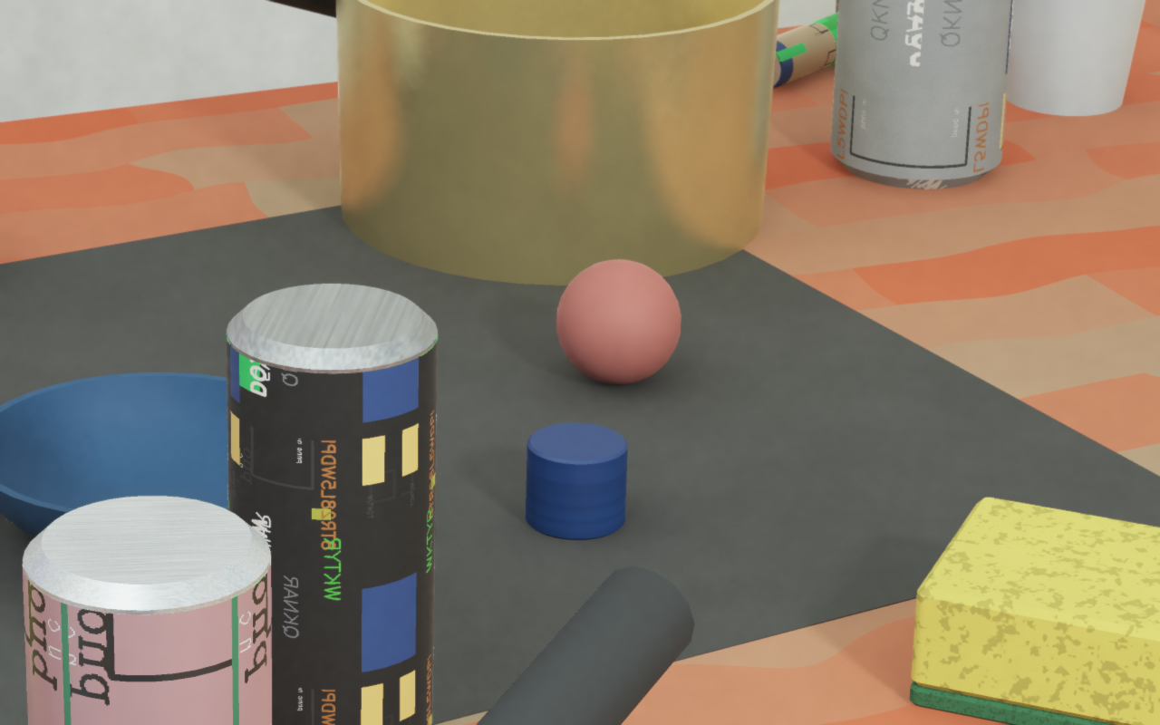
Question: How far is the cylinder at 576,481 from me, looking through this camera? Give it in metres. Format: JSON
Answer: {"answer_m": 1.05}

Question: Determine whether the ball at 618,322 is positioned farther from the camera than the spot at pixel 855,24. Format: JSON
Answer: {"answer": false}

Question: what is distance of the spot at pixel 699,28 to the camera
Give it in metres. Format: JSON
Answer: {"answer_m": 1.24}

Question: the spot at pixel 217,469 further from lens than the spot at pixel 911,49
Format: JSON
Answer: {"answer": false}

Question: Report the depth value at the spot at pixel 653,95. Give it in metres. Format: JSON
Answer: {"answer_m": 1.24}

